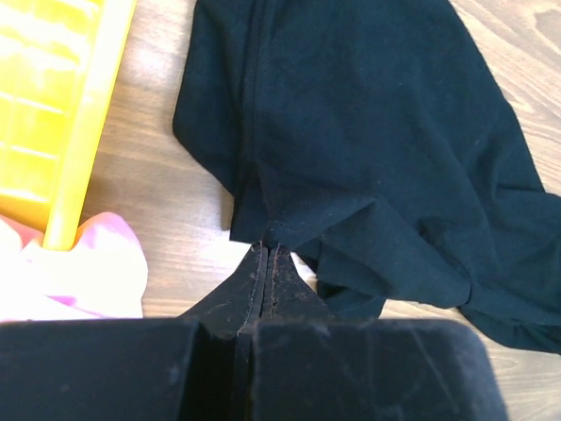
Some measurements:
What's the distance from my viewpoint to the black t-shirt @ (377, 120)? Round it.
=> That's 29 cm.
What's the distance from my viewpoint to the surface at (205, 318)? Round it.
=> That's 8 cm.
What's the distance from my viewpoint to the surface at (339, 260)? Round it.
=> That's 29 cm.
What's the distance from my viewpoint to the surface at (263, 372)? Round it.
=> That's 3 cm.
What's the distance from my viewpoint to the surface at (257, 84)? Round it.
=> That's 24 cm.
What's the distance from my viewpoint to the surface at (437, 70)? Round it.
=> That's 29 cm.
